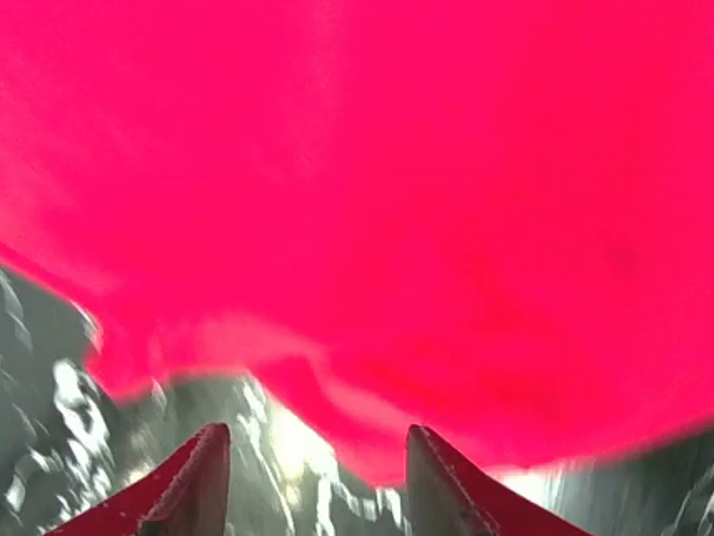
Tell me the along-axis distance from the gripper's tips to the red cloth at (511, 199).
10.9 centimetres
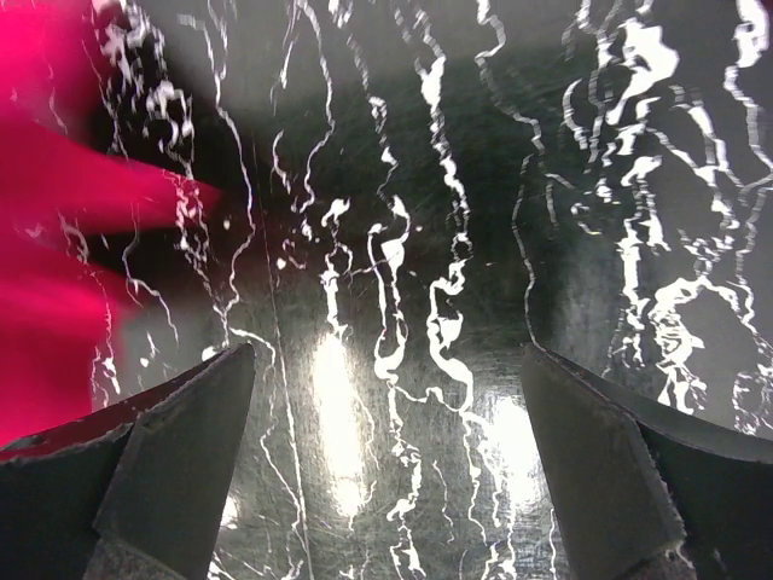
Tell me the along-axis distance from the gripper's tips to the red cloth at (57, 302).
15.1 centimetres
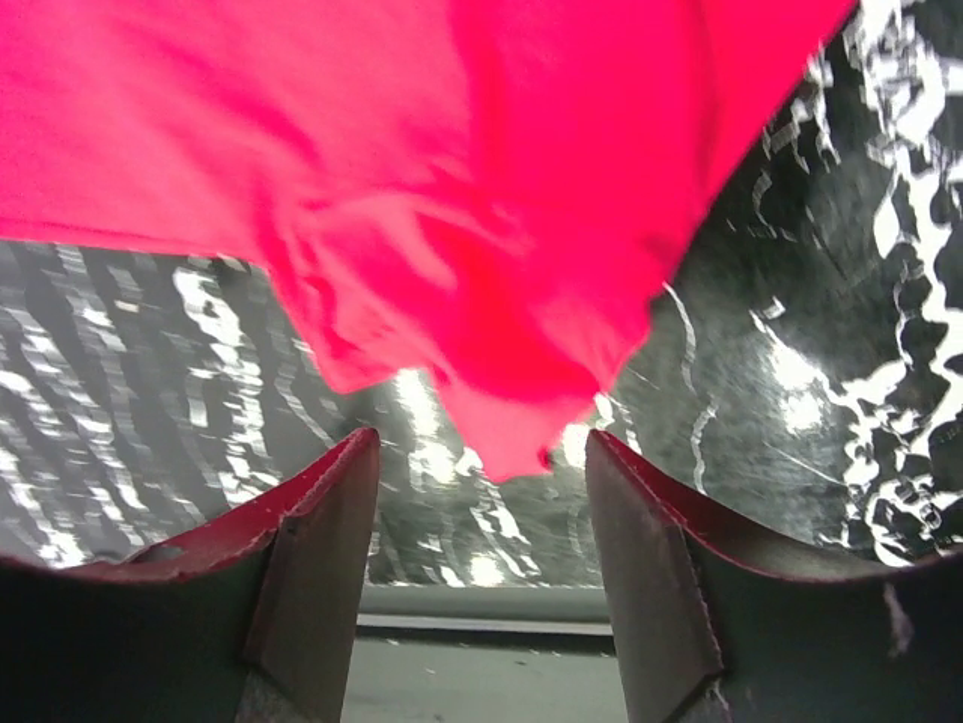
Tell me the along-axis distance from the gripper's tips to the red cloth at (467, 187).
11.1 centimetres
